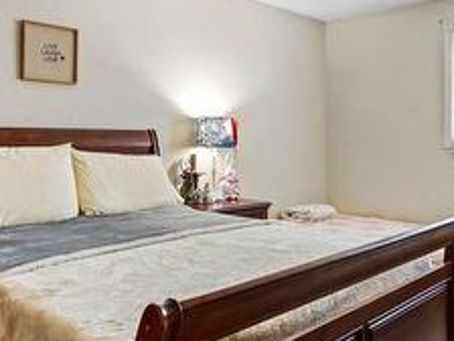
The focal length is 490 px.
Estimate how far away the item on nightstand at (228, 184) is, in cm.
405.1
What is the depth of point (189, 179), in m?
3.85
